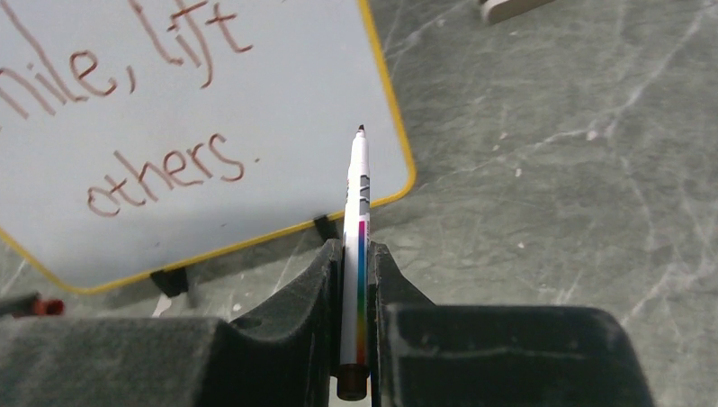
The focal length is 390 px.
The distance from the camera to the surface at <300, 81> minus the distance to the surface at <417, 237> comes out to -0.075 m.
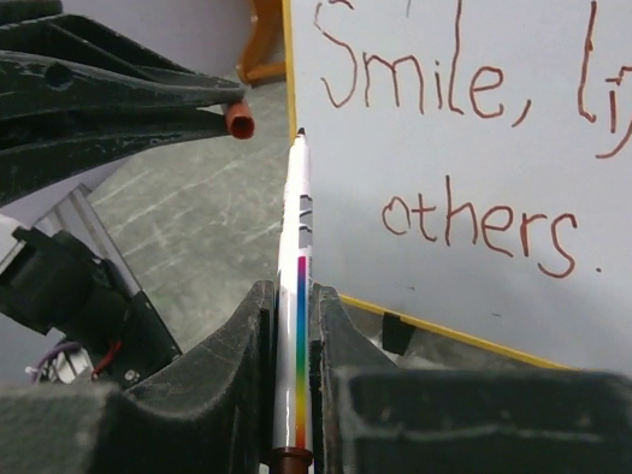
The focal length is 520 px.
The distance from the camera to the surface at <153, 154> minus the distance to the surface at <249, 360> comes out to 0.655 m.
